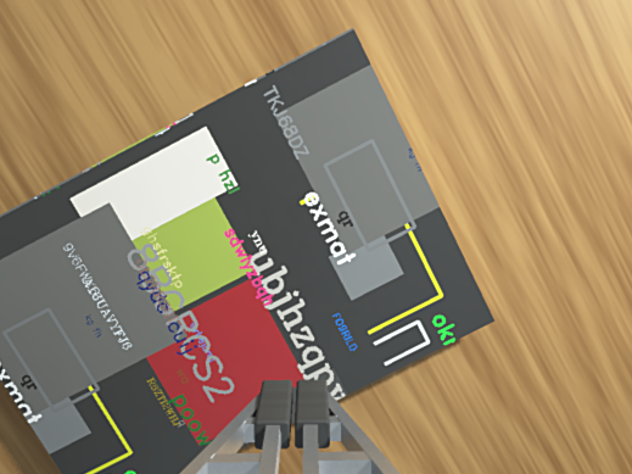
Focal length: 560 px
camera to the book at (213, 274) distance pls
Use centimeters. Approximately 23.7 centimeters
camera to the spot at (564, 104) distance pls
Use centimeters. Approximately 23.9 centimeters
Say how far the spot at (564, 104) is from the book at (213, 274). Use centimeters. Approximately 16.8 centimeters
How far is the spot at (625, 408) to the spot at (303, 7) in centimeters? Approximately 23.5 centimeters
Checking: how far is the spot at (211, 218) from my camera right now in centimeters? Approximately 23.3 centimeters
Tell me the distance from the camera to the spot at (295, 334). Use centimeters. Approximately 24.2 centimeters
does the spot at (625, 408) exceed 60 centimeters in distance from the camera
(yes/no) No
Say the depth of the spot at (303, 7). Use centimeters. Approximately 23.1 centimeters
